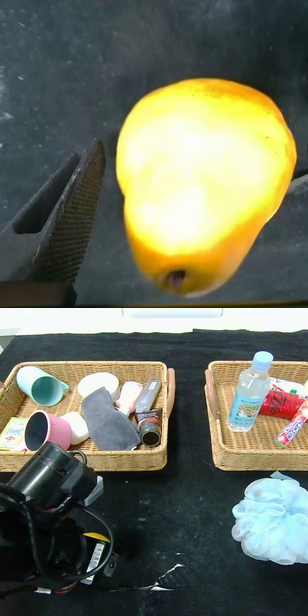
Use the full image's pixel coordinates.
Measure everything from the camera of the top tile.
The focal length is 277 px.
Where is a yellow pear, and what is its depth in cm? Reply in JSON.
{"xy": [202, 185], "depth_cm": 7.3}
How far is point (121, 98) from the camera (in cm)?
12.7
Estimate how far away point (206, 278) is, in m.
0.068
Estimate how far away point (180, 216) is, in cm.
6.8
